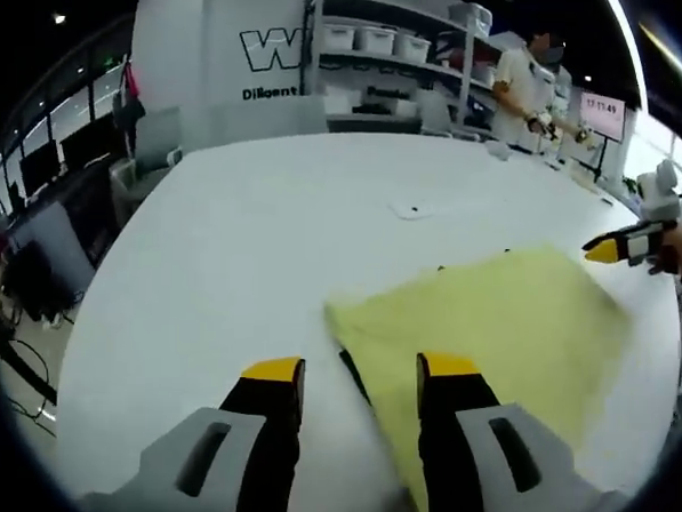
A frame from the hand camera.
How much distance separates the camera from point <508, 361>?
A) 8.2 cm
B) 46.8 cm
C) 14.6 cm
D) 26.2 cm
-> C
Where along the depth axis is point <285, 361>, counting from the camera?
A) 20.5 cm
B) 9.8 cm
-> B
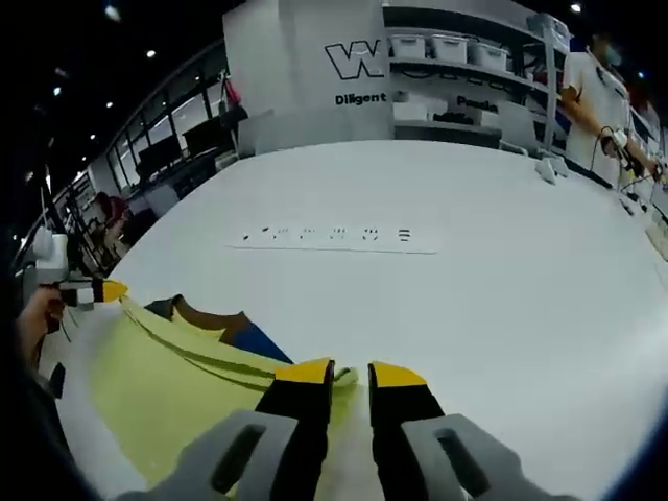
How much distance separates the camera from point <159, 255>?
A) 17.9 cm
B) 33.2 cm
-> B
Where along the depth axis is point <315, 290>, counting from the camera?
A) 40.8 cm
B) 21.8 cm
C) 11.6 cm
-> B
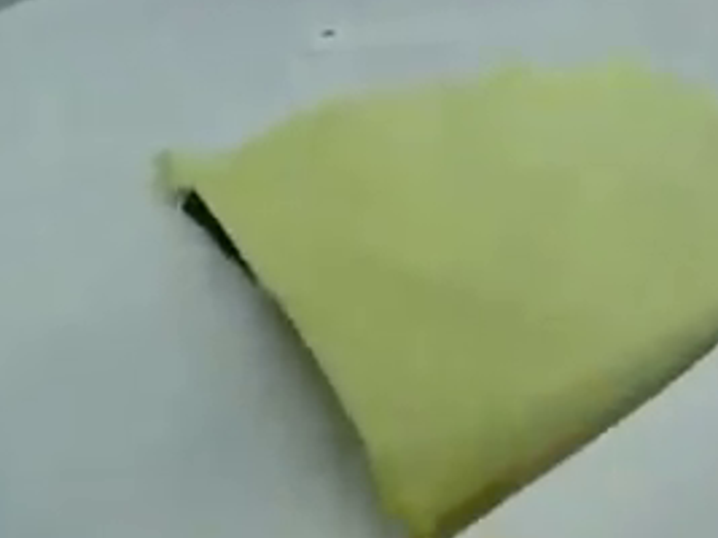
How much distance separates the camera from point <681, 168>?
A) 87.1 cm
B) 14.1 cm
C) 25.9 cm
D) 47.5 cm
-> C
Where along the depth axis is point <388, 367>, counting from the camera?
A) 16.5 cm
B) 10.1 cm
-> A
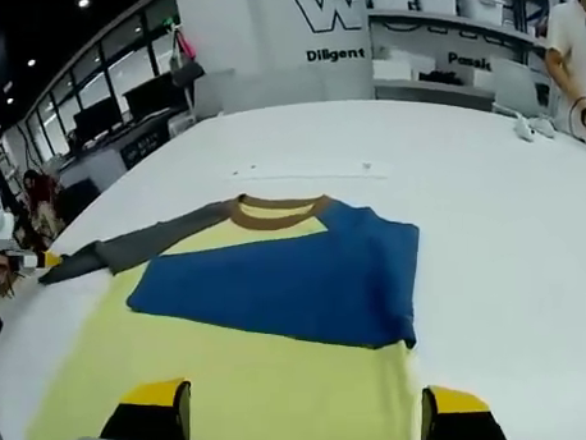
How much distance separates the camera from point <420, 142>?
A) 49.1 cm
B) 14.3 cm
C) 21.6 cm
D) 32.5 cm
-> A
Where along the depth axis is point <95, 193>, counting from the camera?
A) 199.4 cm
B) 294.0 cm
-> A
